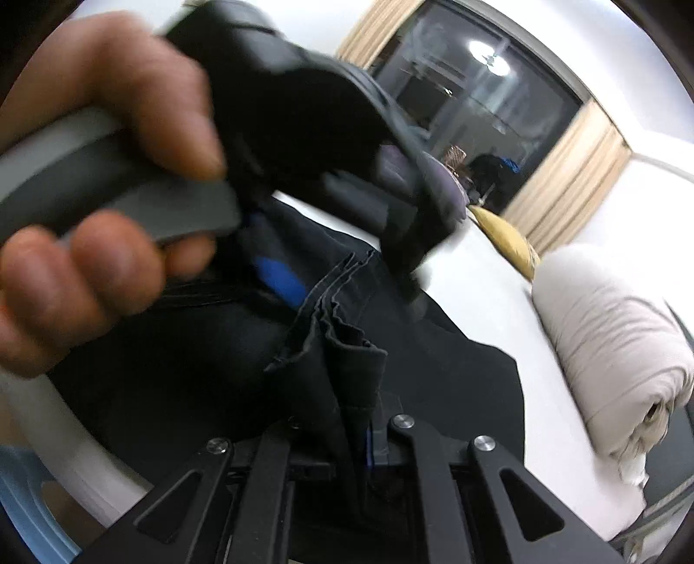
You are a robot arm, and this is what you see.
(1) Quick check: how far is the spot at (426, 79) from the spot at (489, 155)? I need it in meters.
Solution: 1.18 meters
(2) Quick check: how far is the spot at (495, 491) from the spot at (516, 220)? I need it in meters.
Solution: 2.80 meters
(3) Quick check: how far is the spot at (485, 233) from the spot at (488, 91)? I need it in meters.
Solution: 2.28 meters
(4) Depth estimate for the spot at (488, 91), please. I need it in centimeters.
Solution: 194 centimeters
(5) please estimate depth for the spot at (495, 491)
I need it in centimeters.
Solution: 5 centimeters
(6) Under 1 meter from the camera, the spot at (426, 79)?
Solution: Nope
